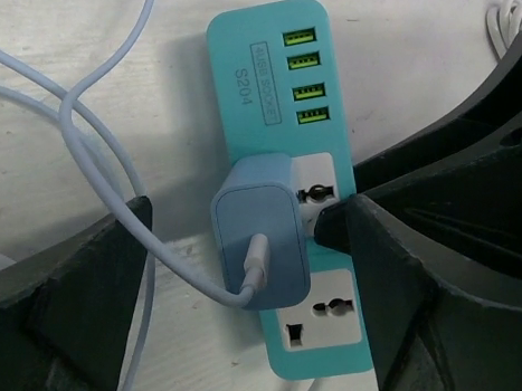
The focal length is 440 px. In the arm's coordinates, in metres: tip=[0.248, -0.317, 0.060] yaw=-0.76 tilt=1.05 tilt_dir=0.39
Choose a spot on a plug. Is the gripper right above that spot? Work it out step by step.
Plug: pixel (256, 206)
Going straight down, the gripper lands at: (250, 202)
Error right in the picture: about -0.004 m
Error up in the picture: about 0.000 m
Picture right, in the arm's axes = (cos(yaw), sin(yaw)) = (cos(-0.76), sin(-0.76)) = (0.725, -0.689)
Picture up, in the arm's axes = (-sin(yaw), cos(yaw)) = (0.689, 0.725)
Move = error right * picture right + error up * picture up = -0.004 * (0.725, -0.689) + 0.000 * (0.689, 0.725) = (-0.003, 0.003) m
Target = tip + move = (0.248, -0.317) + (-0.003, 0.003) = (0.245, -0.314) m
Distance to move = sqrt((-0.003)^2 + 0.003^2) = 0.004 m
Lined up (within 0.02 m)? 0.004 < 0.02, so yes
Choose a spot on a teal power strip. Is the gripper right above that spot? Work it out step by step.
Teal power strip: pixel (275, 77)
Going straight down, the gripper lands at: (250, 202)
Error right in the picture: about 0.015 m
Error up in the picture: about 0.046 m
Picture right, in the arm's axes = (cos(yaw), sin(yaw)) = (cos(-0.76), sin(-0.76)) = (0.725, -0.689)
Picture up, in the arm's axes = (-sin(yaw), cos(yaw)) = (0.689, 0.725)
Move = error right * picture right + error up * picture up = 0.015 * (0.725, -0.689) + 0.046 * (0.689, 0.725) = (0.043, 0.023) m
Target = tip + move = (0.248, -0.317) + (0.043, 0.023) = (0.291, -0.294) m
Distance to move = sqrt(0.043^2 + 0.023^2) = 0.049 m
Lined up (within 0.02 m)? 0.049 >= 0.02, so no
